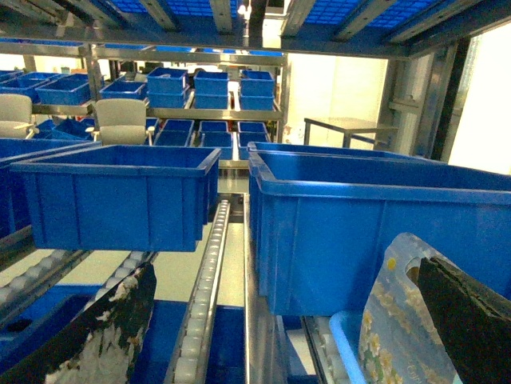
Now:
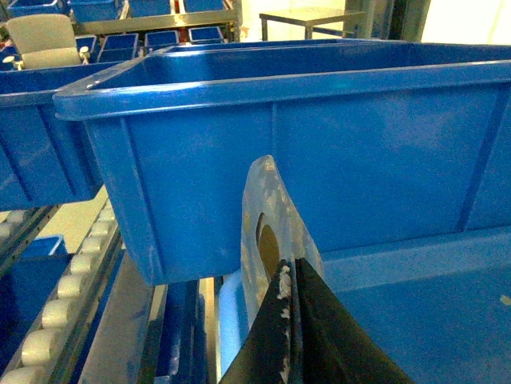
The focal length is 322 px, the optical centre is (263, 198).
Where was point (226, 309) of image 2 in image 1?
[337, 332]
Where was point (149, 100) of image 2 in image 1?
[318, 191]
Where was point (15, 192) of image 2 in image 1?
[142, 236]
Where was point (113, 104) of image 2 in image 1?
[300, 189]
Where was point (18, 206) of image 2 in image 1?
[138, 248]
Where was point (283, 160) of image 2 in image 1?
[383, 237]
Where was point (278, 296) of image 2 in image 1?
on the gripper
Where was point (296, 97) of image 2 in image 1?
[400, 200]
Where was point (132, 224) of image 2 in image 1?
[278, 266]
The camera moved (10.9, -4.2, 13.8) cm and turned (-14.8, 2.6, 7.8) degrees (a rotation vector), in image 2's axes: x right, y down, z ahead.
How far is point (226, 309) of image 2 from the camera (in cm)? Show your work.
In image 1: (337, 332)
Lens distortion: small
Corrected for the turn = (337, 332) rotated by (14.8, -2.6, -7.8) degrees = (328, 232)
Disparity in x = 328 - 226 = 102 px
Pixels from centre = 328 - 263 = 65 px
Depth = (focal length * move right - pixels from centre * move ahead) / disparity = (322 * 10.9 - 65 * 13.8) / 102 = (3509.8 - 897) / 102 = 2612.8 / 102 = 25.6 cm
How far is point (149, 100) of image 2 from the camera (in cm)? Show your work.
In image 1: (318, 191)
Lens distortion: small
Corrected for the turn = (318, 191) rotated by (14.8, -2.6, -7.8) degrees = (298, 99)
Disparity in x = 298 - 149 = 149 px
Pixels from centre = 298 - 263 = 35 px
Depth = (focal length * move right - pixels from centre * move ahead) / disparity = (322 * 10.9 - 35 * 13.8) / 149 = (3509.8 - 483) / 149 = 3026.8 / 149 = 20.3 cm
